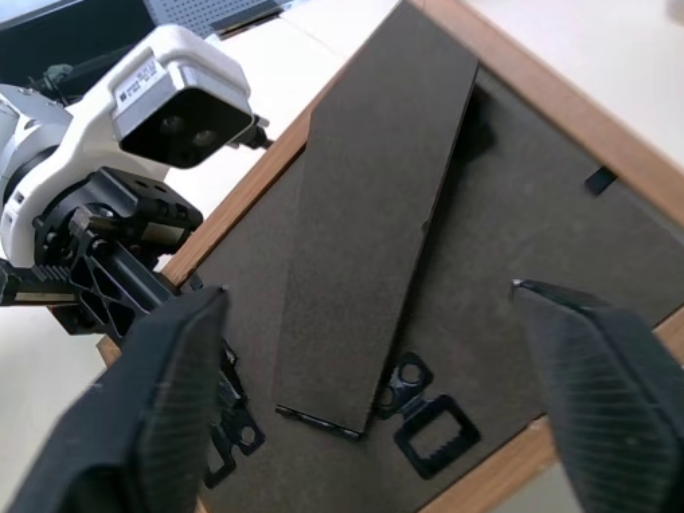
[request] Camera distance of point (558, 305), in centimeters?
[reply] 8.8
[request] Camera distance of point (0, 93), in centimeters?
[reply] 24.1
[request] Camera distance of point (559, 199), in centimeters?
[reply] 13.4
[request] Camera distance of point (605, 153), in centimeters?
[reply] 12.9
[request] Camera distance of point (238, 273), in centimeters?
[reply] 18.9
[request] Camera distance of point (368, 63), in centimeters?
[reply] 16.0
